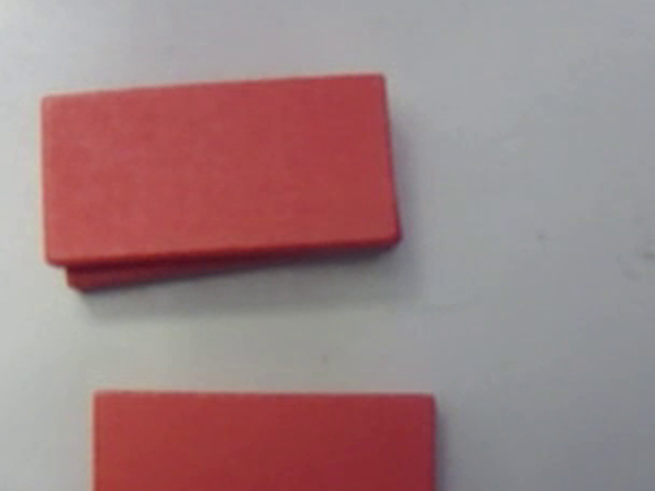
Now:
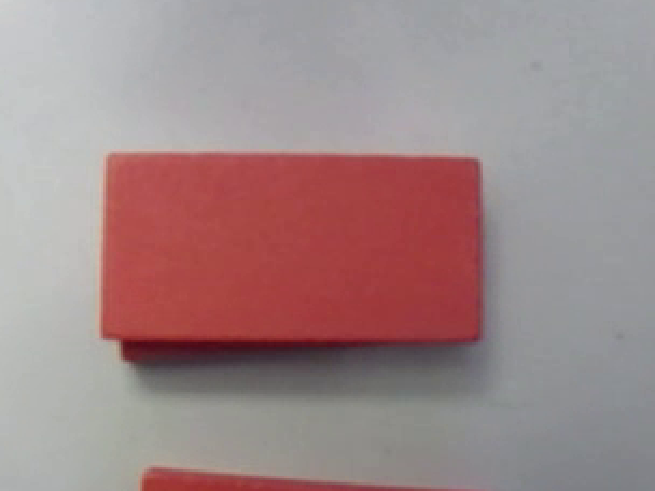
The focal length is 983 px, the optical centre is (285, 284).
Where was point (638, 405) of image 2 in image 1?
[567, 302]
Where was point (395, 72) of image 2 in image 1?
[308, 13]
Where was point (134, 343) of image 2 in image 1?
[77, 267]
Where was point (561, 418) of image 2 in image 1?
[491, 319]
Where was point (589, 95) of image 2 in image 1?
[492, 19]
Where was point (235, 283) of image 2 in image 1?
[167, 203]
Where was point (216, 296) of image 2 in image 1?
[150, 216]
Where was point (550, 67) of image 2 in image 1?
out of view
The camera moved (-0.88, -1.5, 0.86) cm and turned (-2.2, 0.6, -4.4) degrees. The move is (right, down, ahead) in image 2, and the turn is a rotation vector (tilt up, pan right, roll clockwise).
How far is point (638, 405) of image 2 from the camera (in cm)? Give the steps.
In image 1: (567, 302)
Lens distortion: too large to triangulate
Depth ≈ 11.8 cm
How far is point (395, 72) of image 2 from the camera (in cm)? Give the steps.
In image 1: (308, 13)
Lens distortion: too large to triangulate
Depth ≈ 11.9 cm
